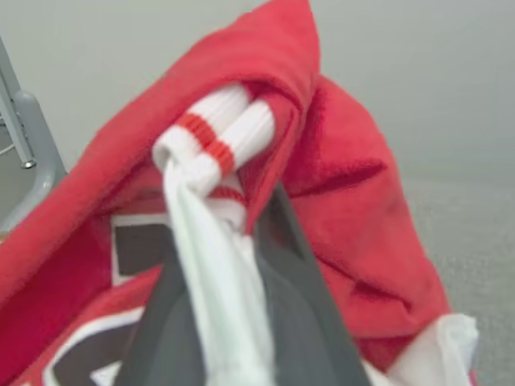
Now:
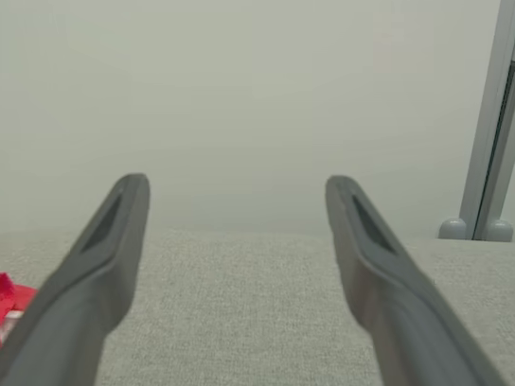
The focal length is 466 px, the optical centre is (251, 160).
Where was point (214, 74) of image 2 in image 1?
out of view
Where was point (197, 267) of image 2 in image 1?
[469, 272]
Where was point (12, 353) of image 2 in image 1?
on the gripper
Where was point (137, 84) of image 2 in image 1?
out of view
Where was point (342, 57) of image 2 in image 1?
out of view
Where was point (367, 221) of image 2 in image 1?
on the gripper
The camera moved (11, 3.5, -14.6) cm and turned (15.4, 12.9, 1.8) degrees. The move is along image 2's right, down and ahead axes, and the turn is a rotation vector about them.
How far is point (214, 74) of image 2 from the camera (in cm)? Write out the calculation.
Match in image 1: out of view, so can't triangulate
Estimated depth: about 67.3 cm
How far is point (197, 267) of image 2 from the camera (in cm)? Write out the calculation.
Match in image 1: (469, 272)
Lens distortion: small
Without the rotation = (469, 272) rotated by (-15.4, -12.9, -1.8) degrees = (372, 396)
Shift in x = 372 - 197 = 175 px
Pixels from centre = 372 - 251 = 121 px
Depth = (focal length * move right - pixels from centre * move ahead) / shift = (466 * 11 - 121 * (-14.6)) / 175 = (5126 - (-1766.6)) / 175 = 6892.6 / 175 = 39.4 cm
